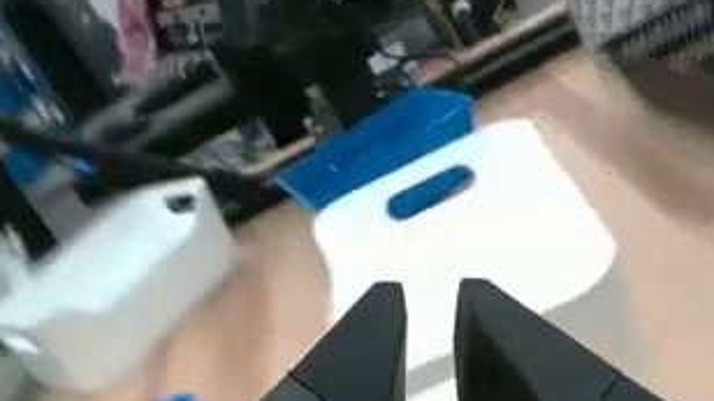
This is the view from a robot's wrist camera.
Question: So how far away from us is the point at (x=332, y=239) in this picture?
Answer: Approx. 16.1 inches

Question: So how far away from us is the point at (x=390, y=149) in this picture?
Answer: Approx. 25.6 inches

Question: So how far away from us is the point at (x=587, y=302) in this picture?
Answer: Approx. 11.2 inches

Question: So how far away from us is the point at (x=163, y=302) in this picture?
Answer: Approx. 24.9 inches

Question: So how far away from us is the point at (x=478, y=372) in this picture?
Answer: Approx. 3.5 inches

